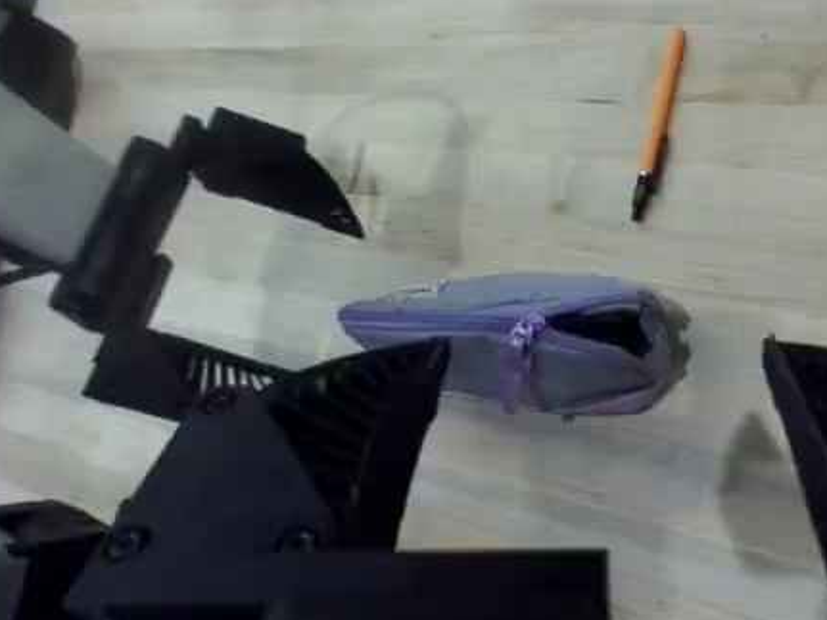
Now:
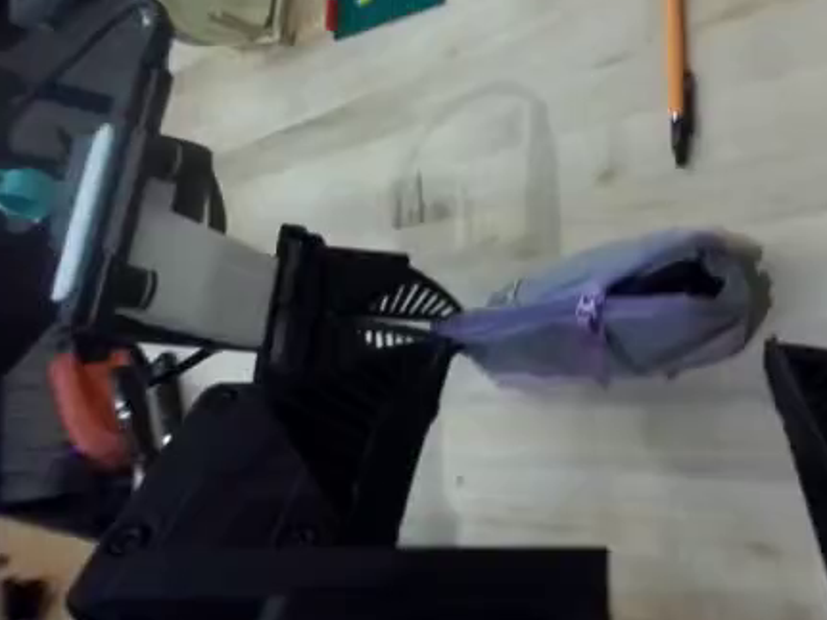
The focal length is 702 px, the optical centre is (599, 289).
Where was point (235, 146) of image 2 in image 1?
[156, 47]
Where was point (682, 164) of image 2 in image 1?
[637, 219]
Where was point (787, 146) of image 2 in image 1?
[739, 234]
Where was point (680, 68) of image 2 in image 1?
[660, 130]
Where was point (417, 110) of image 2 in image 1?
[379, 79]
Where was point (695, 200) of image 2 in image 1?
[639, 257]
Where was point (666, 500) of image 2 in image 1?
[530, 537]
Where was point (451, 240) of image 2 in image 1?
[375, 220]
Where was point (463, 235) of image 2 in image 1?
[388, 218]
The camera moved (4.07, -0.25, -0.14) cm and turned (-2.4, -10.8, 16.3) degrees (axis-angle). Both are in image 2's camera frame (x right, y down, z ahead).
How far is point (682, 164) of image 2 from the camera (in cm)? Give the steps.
In image 1: (637, 219)
Lens distortion: small
With the camera's turn undone = (637, 219) rotated by (2.4, 10.8, -16.3) degrees = (745, 160)
Disparity in x = 745 - 682 = 63 px
Pixels from centre = 745 - 599 = 146 px
Depth = (focal length × move right - pixels from centre × move ahead) / disparity = (702 × 4.07 - 146 × (-0.14)) / 63 = (2857.14 - (-20.44)) / 63 = 2877.58 / 63 = 45.7 cm
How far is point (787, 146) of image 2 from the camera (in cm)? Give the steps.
In image 1: (739, 234)
Lens distortion: small
With the camera's turn undone = (739, 234) rotated by (2.4, 10.8, -16.3) degrees = (856, 142)
Disparity in x = 856 - 787 = 69 px
Pixels from centre = 856 - 599 = 257 px
Depth = (focal length × move right - pixels from centre × move ahead) / disparity = (702 × 4.07 - 257 × (-0.14)) / 69 = (2857.14 - (-35.98)) / 69 = 2893.12 / 69 = 41.9 cm
